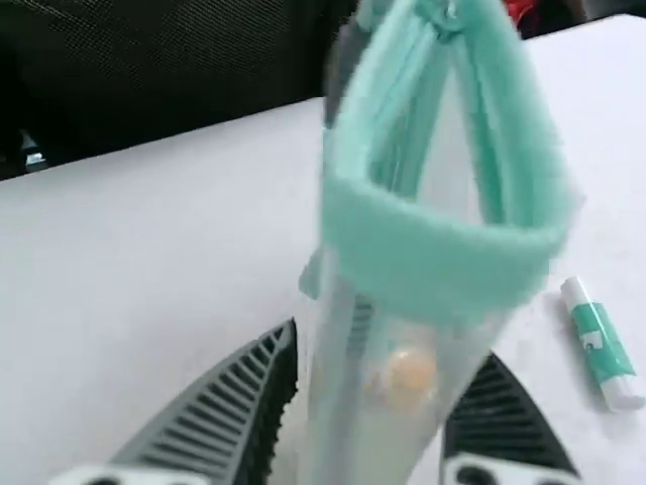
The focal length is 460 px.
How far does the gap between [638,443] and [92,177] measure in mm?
344

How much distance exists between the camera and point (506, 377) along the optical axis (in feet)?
0.324

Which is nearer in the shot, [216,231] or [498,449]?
[498,449]

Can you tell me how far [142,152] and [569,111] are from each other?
0.320 meters

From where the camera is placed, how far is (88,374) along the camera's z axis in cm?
23.5

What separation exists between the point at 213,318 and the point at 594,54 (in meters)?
0.389

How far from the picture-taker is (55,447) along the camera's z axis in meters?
0.214

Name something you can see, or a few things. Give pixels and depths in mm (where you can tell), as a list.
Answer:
- mint-green translucent zip pouch (435, 243)
- teal label (599, 344): 207 mm

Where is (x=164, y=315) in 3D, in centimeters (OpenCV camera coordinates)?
(-8.2, 4.4, 25.4)

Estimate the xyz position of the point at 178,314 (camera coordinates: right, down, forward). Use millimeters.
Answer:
(-75, 44, 255)

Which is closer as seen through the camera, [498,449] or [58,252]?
[498,449]

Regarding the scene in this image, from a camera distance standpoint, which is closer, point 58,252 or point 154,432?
point 154,432

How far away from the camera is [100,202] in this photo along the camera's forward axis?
0.300 m

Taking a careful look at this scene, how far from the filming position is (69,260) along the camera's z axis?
27.5 centimetres

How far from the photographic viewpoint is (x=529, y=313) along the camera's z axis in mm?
252

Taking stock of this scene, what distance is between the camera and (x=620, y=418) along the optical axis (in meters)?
0.218

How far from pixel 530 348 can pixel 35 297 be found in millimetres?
271

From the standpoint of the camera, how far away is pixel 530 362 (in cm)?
23.5
